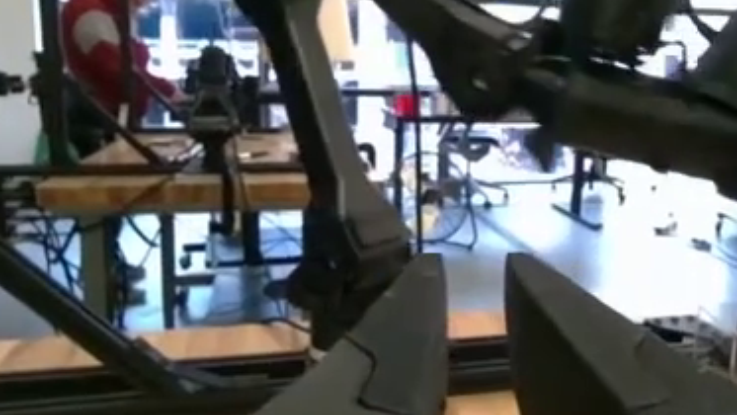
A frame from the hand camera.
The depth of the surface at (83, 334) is 49.7 centimetres.
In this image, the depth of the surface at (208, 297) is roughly 268.8 centimetres.
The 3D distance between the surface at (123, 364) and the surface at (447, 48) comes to 33.6 centimetres.
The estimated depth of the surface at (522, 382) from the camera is 9.4 centimetres.
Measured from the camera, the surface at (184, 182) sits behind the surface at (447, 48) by 104.8 centimetres.
